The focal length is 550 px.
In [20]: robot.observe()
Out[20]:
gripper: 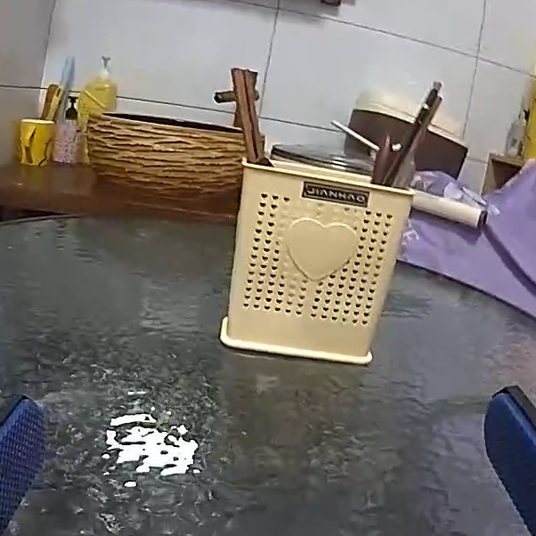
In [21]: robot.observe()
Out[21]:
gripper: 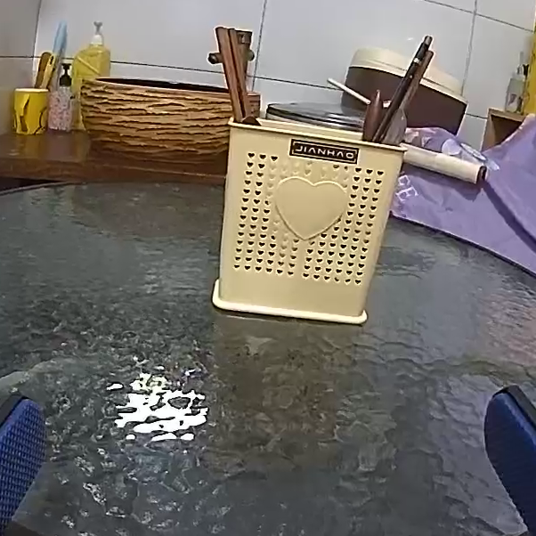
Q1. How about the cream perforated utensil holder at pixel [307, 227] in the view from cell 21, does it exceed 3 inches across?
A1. Yes

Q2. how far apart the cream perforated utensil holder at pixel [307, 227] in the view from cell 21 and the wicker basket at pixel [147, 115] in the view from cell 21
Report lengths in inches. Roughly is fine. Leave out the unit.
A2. 25

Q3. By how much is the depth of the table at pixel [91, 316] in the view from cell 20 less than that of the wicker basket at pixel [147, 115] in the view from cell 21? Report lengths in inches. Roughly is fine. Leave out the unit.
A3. 20

